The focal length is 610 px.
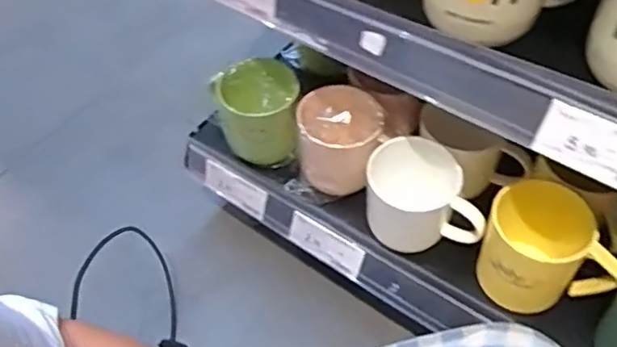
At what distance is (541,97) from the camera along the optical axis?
0.427m

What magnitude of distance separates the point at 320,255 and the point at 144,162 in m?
0.380

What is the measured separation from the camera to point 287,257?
2.523 ft

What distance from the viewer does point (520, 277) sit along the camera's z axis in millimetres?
515

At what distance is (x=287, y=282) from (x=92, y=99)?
485 millimetres

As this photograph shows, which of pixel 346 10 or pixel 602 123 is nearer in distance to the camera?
pixel 602 123

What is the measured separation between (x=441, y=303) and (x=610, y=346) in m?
0.147

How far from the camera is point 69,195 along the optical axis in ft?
2.874

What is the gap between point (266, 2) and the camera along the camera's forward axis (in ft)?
1.739

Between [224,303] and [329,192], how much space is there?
0.681 feet

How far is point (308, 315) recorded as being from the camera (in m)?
0.708

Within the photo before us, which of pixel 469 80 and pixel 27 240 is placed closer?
pixel 469 80

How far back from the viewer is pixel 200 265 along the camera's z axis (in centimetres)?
78.4

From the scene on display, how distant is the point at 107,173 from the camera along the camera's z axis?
0.902 m

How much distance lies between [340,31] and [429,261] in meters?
0.239

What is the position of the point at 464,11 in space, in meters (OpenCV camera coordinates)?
(0.109, -0.113, 0.427)

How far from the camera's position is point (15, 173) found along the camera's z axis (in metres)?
0.916

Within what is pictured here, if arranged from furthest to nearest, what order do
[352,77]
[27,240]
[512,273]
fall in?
[27,240] → [352,77] → [512,273]

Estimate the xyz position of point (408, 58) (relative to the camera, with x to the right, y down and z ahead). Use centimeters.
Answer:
(7.7, -8.9, 47.6)

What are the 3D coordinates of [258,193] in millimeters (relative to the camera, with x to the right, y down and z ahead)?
(-55, 22, 672)

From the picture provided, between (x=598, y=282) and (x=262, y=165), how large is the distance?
35.1cm

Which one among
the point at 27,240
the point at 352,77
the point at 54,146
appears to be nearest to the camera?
the point at 352,77

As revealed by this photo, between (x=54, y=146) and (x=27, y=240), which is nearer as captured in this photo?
(x=27, y=240)
